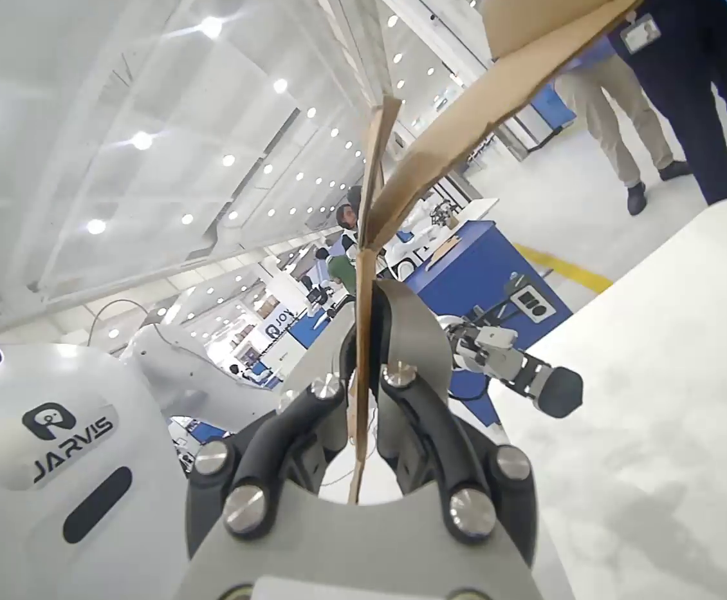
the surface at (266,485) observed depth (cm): 6
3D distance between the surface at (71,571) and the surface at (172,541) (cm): 9
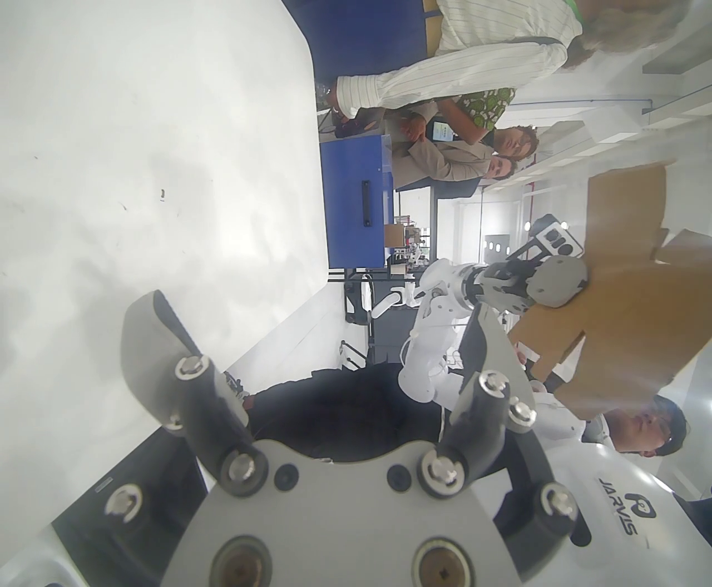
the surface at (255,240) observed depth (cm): 40
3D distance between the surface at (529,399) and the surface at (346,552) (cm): 7
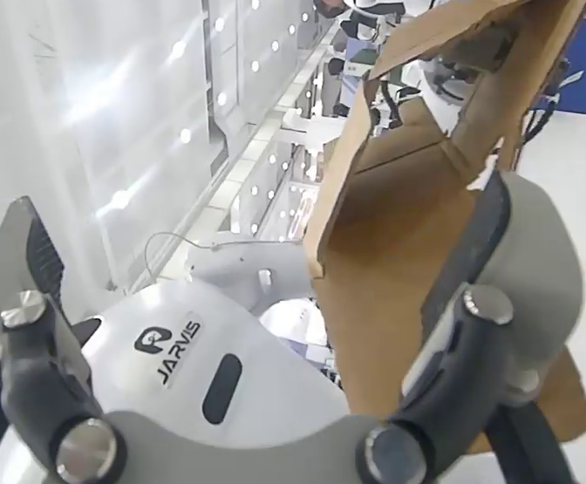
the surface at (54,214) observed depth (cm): 395
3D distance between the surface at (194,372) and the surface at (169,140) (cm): 521
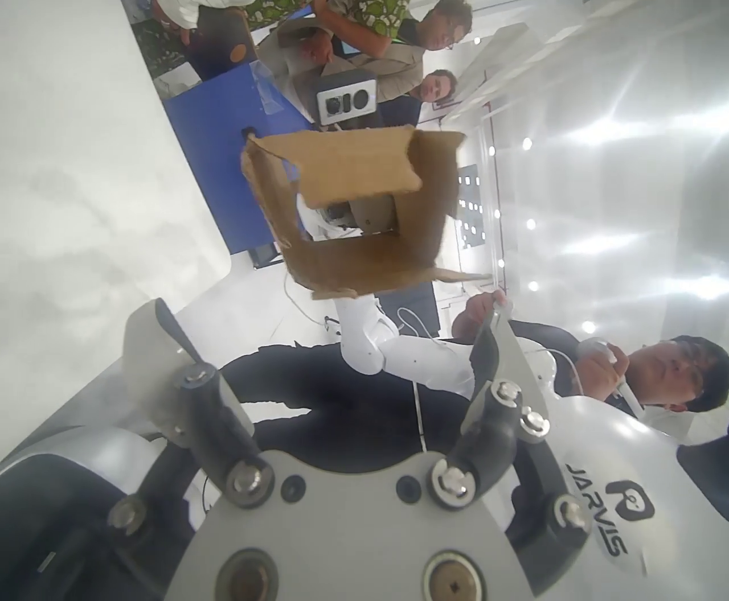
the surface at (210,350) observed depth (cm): 142
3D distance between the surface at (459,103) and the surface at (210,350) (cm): 766
